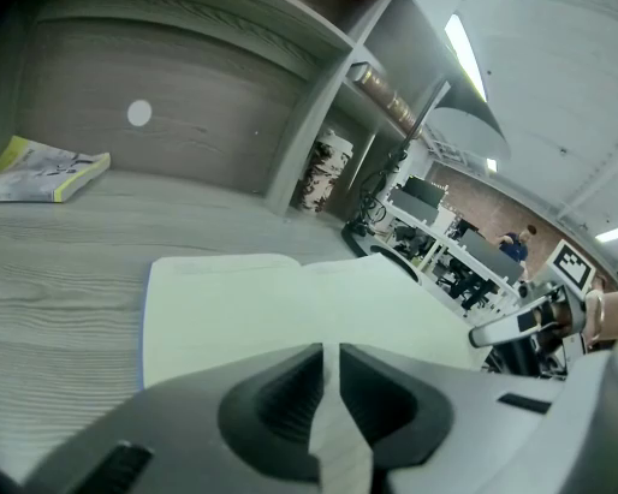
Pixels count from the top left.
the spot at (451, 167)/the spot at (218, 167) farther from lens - The spot at (451, 167).
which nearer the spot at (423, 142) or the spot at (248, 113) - The spot at (248, 113).
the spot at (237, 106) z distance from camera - 31.0 cm.
